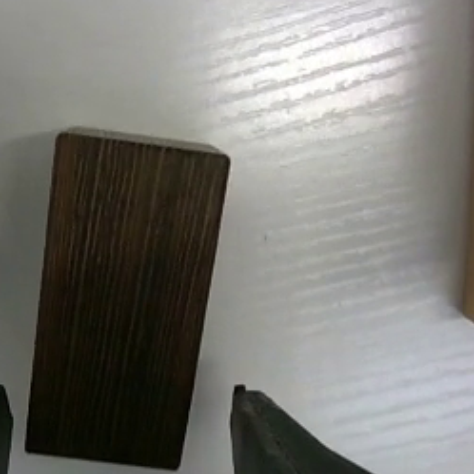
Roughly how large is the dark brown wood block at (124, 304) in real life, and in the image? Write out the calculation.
True size ~ 5.9 cm
Endpoints: (106, 459), (144, 138)
Size in the image = sqrt((144 - 106)**2 + (459 - 138)**2) = 323 px
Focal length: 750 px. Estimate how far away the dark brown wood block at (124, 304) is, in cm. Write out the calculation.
Depth = focal length * true size / size in the image = 750 * 5.9 / 323 = 13.7 cm
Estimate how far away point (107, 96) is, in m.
0.149
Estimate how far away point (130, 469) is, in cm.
17.1
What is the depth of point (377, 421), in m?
0.169
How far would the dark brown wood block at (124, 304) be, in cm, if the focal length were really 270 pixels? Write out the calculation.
Depth = focal length * true size / size in the image = 270 * 5.9 / 323 = 4.9 cm
